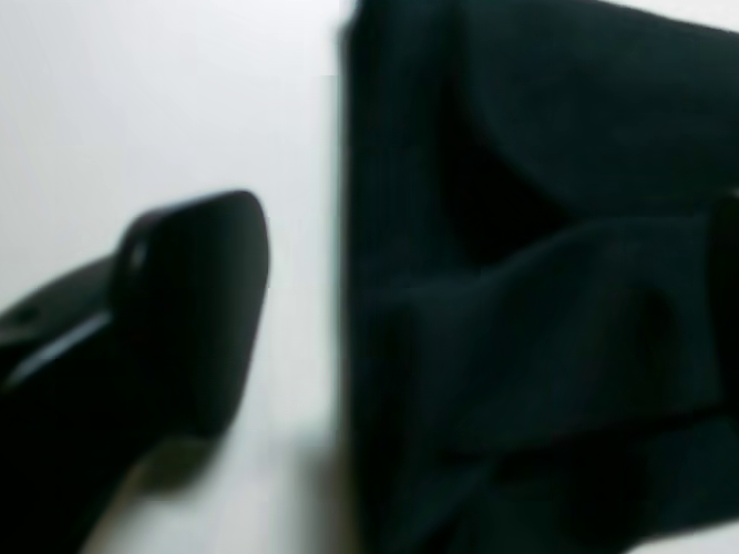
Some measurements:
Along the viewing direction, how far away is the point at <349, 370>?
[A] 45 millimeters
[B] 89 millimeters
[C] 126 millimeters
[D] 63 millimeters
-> C
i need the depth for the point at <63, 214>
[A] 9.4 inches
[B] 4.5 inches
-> B
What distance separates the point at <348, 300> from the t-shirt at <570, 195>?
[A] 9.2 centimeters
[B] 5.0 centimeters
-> B
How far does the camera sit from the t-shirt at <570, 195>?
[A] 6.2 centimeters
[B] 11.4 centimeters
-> B
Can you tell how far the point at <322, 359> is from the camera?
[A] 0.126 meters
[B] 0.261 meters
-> A
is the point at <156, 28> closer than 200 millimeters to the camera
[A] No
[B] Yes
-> B
